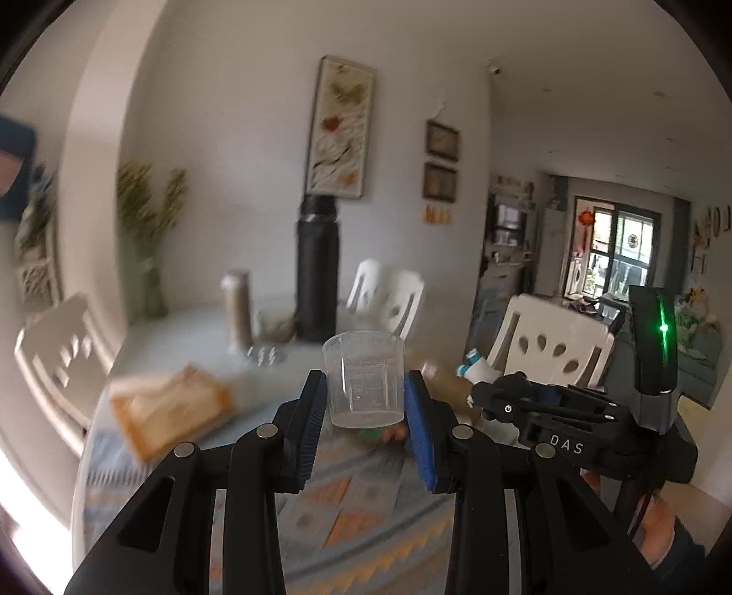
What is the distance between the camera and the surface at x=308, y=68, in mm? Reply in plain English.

The surface at x=308, y=68 has a depth from the camera of 825mm.

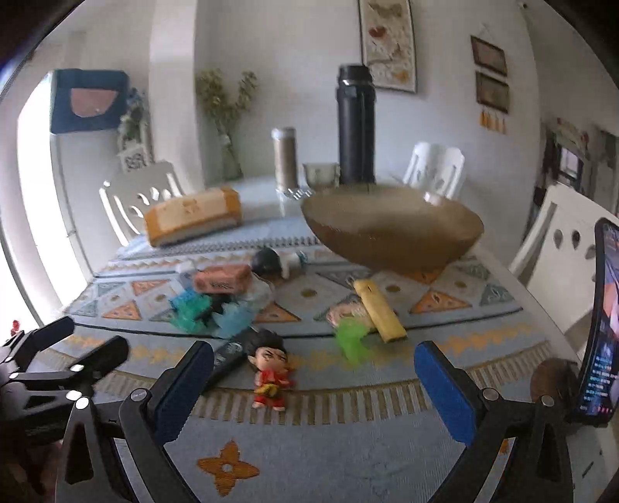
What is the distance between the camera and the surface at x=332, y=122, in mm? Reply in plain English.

The surface at x=332, y=122 has a depth from the camera of 893mm.

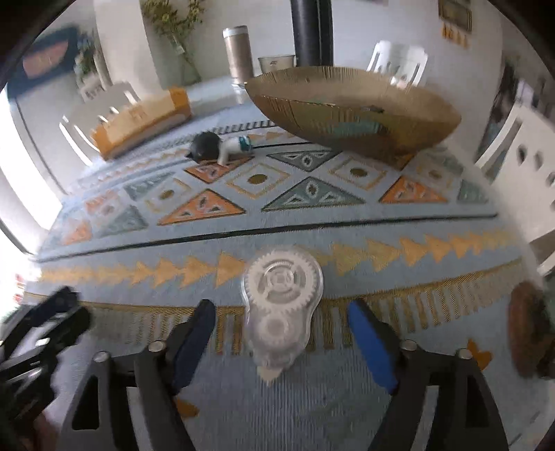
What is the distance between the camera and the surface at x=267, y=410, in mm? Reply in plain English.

The surface at x=267, y=410 has a depth from the camera of 90mm.

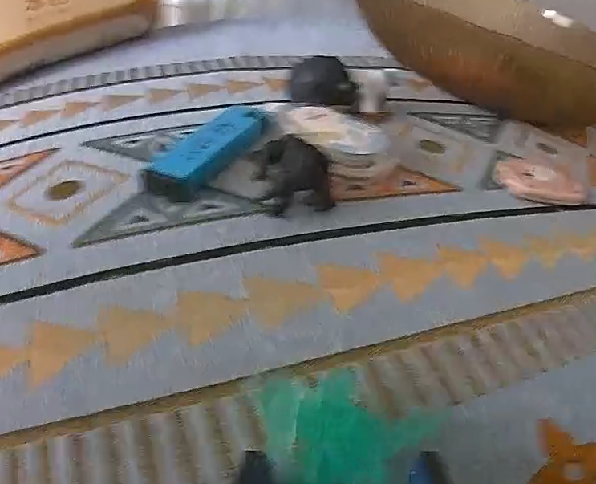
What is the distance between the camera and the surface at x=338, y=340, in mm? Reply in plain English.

The surface at x=338, y=340 has a depth from the camera of 160mm.

